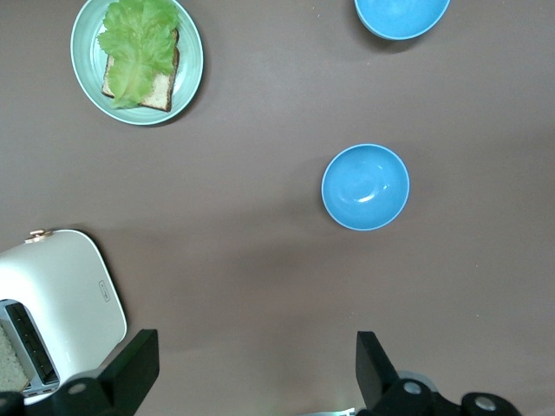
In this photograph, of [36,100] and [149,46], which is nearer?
[149,46]

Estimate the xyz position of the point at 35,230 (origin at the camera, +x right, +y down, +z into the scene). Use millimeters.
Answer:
(-432, 34, 587)

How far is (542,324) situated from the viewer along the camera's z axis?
24.21 inches

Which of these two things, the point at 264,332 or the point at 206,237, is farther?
the point at 264,332

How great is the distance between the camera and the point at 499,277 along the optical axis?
59.5 centimetres

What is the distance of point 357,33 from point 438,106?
0.170 meters

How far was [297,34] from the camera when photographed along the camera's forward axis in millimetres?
509

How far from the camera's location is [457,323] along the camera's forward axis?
2.028ft

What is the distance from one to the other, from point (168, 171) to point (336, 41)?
33.7cm

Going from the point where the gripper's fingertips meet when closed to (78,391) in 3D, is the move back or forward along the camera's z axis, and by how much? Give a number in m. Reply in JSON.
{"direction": "back", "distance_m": 0.062}

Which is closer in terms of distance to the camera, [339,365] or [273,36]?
[273,36]

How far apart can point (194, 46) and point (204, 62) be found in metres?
0.026

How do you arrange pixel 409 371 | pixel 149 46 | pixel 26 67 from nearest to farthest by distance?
pixel 149 46
pixel 26 67
pixel 409 371

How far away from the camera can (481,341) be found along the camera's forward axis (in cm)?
62.6

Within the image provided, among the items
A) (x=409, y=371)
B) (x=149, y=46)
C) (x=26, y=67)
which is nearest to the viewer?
(x=149, y=46)

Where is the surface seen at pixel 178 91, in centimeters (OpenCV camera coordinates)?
(-16.0, -18.9, 52.6)

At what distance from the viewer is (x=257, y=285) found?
1.994 ft

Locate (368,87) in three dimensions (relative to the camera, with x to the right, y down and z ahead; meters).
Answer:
(0.139, -0.195, 0.524)

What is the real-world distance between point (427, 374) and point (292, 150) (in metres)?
0.502

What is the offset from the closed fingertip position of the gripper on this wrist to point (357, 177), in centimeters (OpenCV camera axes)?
(13.6, -11.9, 38.3)

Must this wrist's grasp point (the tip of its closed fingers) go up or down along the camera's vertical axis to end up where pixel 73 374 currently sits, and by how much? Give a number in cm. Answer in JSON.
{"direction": "down", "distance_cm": 17.0}

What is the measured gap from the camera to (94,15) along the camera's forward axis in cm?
49.8

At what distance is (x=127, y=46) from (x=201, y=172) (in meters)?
0.212

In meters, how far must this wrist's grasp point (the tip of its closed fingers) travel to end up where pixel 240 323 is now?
0.490

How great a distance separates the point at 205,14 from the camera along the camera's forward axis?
1.657 feet

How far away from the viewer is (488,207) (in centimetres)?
56.5

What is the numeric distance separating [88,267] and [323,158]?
425 mm
